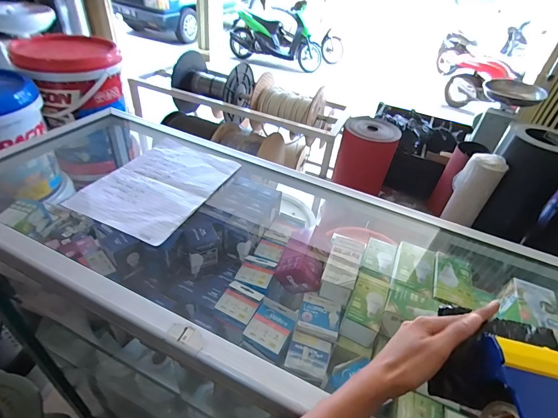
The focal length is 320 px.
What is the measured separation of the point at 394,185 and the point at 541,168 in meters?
0.734

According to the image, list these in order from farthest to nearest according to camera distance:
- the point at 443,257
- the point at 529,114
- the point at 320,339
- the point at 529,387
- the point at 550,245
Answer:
the point at 529,114 > the point at 550,245 > the point at 443,257 > the point at 320,339 > the point at 529,387

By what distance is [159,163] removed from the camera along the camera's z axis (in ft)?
1.973

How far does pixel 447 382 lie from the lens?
0.299 m

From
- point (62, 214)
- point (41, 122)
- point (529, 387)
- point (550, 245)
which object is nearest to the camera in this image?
point (529, 387)

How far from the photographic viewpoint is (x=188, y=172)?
594 millimetres

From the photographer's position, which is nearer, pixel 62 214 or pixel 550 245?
pixel 62 214

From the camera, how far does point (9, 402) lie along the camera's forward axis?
0.840m

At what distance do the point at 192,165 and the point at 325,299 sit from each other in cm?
35.0

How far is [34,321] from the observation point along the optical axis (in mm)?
1030

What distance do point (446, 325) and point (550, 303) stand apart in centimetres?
35.8

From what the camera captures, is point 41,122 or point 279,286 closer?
point 279,286

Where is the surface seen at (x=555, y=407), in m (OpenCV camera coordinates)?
(0.209, 0.150, 0.240)

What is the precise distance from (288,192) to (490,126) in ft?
3.485

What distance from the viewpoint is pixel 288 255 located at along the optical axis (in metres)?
0.584

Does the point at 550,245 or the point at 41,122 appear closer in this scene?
the point at 41,122

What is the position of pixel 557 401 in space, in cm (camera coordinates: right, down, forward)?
(21.3, 14.8, 24.3)

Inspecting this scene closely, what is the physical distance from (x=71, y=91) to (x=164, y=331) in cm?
97.9

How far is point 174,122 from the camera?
4.886ft

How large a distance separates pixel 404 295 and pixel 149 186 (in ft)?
1.503

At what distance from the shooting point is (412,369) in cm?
28.3

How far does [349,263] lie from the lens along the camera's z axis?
543 mm

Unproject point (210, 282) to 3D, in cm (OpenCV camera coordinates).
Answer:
(-12.6, 13.5, 58.8)
